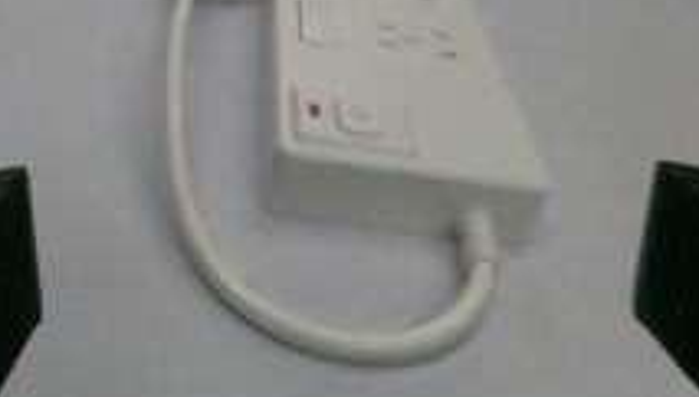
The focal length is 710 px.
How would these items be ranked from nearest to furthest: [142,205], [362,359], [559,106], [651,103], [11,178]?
[11,178] < [362,359] < [142,205] < [559,106] < [651,103]

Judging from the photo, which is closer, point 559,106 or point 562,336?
point 562,336

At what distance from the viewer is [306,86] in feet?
0.741

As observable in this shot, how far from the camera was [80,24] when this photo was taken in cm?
26.5

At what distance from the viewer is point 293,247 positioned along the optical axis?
209 millimetres

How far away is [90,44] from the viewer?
25.7 centimetres

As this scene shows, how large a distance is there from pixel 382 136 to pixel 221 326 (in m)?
0.075

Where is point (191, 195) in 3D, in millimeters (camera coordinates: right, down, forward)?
(-44, -1, 196)

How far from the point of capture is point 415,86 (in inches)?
9.62

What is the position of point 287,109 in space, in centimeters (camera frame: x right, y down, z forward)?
(-1.9, -2.7, 21.6)

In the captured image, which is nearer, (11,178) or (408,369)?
(11,178)

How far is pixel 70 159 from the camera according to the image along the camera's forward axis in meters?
0.211

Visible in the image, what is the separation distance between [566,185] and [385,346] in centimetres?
11.6

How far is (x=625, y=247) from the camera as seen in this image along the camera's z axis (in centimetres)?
24.9

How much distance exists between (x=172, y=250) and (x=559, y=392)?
0.357 ft

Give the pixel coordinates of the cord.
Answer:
[244, 303]

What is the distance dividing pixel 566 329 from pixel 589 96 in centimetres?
14.3

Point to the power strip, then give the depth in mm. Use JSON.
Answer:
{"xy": [385, 41], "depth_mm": 263}

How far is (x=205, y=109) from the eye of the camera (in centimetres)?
24.6
